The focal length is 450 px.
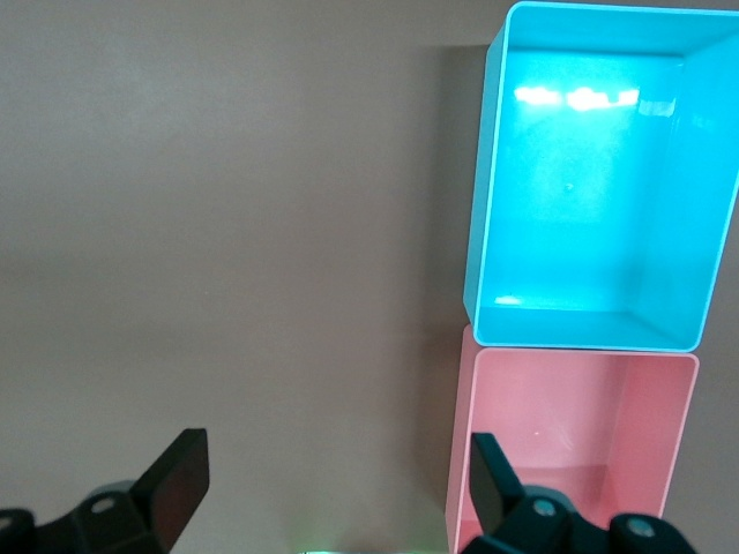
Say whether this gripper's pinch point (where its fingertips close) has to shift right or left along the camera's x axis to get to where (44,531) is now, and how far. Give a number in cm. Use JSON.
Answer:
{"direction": "left", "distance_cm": 6.6}

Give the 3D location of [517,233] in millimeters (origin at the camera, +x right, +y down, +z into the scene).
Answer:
(174, -54, 536)

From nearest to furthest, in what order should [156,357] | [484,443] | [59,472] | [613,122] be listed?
[484,443] < [613,122] < [156,357] < [59,472]

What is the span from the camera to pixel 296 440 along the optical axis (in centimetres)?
60.1

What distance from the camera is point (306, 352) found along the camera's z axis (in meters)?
0.569

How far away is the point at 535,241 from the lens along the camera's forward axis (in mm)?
538

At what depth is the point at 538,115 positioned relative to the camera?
502 mm

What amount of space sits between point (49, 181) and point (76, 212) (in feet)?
0.146

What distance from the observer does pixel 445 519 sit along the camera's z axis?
637 millimetres

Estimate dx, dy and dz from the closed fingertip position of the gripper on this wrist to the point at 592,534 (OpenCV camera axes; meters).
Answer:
(0.061, -0.001, -0.062)

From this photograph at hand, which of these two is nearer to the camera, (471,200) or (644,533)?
(644,533)

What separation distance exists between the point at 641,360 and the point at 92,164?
0.703 meters

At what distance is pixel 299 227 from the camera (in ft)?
1.737

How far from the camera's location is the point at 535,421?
59.8 cm

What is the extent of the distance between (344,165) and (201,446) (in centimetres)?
41.1

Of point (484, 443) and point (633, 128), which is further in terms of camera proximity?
point (633, 128)

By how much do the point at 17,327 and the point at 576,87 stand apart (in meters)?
0.731

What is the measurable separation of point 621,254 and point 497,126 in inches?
10.07

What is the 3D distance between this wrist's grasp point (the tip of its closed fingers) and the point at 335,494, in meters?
0.522

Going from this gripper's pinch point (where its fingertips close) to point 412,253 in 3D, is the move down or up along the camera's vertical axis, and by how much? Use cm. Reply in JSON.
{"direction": "up", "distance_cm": 9.0}

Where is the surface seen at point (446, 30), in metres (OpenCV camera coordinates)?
(0.079, -0.267, 0.477)

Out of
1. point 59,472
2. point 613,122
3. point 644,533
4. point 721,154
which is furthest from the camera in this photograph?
point 59,472

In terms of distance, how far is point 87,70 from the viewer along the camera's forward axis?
0.484 meters

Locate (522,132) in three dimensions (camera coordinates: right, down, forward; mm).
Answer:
(171, -167, 506)

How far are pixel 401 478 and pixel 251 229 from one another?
1.290 ft

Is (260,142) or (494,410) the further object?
(494,410)

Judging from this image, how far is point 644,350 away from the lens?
46.4 centimetres
